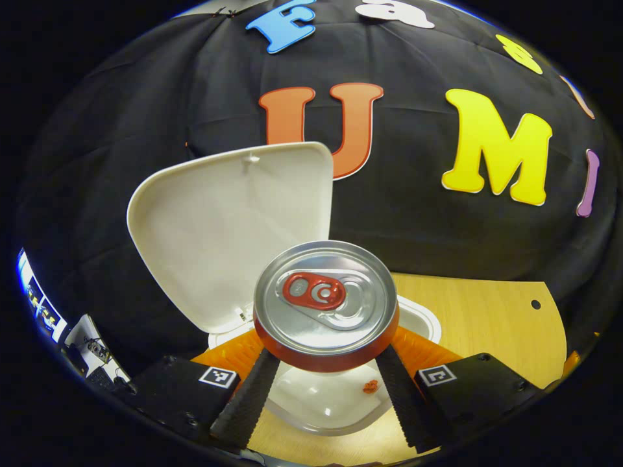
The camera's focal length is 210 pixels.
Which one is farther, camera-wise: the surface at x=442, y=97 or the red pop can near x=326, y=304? The surface at x=442, y=97.
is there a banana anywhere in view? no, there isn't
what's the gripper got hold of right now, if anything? it's holding a drink can between its two fingers.
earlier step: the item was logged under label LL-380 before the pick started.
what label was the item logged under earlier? LL-380
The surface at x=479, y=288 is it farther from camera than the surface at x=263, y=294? Yep.
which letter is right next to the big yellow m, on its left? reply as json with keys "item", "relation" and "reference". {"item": "orange letter u", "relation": "left of", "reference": "yellow letter m"}
